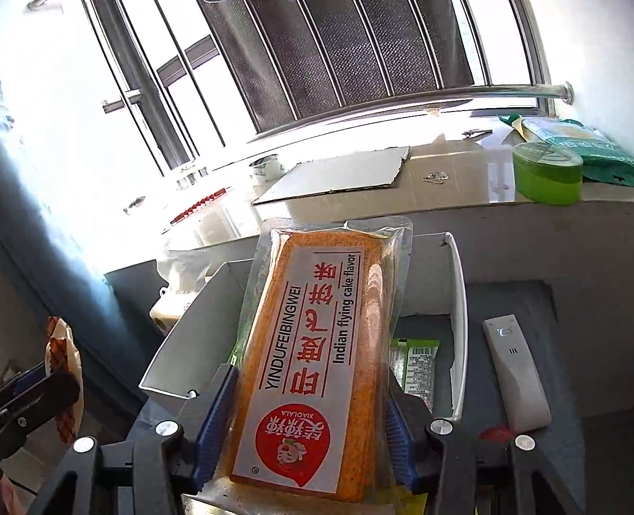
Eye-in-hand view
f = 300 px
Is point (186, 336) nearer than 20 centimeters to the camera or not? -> No
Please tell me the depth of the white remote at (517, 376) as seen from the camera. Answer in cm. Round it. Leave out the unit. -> 22
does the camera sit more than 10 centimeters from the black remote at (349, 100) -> No black remote in this image
